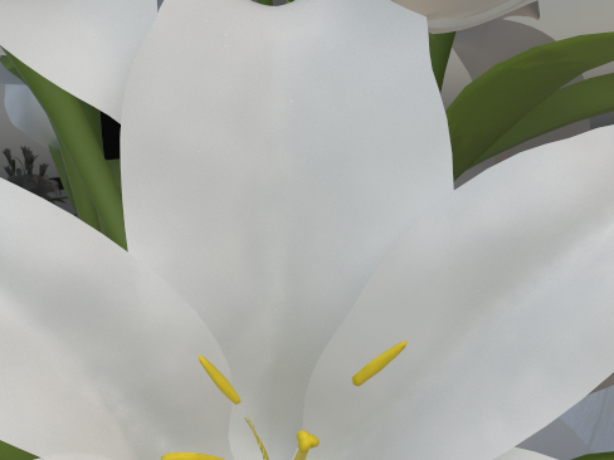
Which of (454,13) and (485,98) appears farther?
(485,98)

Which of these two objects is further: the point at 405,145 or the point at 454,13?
the point at 454,13

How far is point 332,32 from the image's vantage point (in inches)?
9.8

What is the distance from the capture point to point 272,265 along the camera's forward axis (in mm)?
254

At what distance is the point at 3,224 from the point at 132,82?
1.6 inches

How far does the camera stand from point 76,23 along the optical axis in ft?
0.87

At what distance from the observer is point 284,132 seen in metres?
0.25

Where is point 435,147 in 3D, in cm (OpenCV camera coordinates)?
(3, -2, 24)

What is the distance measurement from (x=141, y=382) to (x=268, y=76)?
0.24 ft

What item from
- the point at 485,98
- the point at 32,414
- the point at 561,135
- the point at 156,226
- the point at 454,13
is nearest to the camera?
the point at 32,414

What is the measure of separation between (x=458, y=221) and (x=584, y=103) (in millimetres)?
199

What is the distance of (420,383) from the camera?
24cm

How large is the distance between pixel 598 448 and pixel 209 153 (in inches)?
91.6

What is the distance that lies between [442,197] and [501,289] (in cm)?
2

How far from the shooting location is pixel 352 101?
24 cm

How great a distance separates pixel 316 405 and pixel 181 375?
4 centimetres

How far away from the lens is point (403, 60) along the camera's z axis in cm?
24

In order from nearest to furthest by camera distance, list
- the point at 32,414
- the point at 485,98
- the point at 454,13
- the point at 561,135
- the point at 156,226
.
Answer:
the point at 32,414, the point at 156,226, the point at 454,13, the point at 485,98, the point at 561,135

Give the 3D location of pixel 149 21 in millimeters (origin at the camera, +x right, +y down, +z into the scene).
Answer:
(-37, -49, 264)

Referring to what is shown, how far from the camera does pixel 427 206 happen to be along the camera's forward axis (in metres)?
0.24

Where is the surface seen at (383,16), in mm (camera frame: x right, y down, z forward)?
(16, -47, 247)

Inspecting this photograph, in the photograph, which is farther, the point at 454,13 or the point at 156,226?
the point at 454,13

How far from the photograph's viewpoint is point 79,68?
0.26 metres
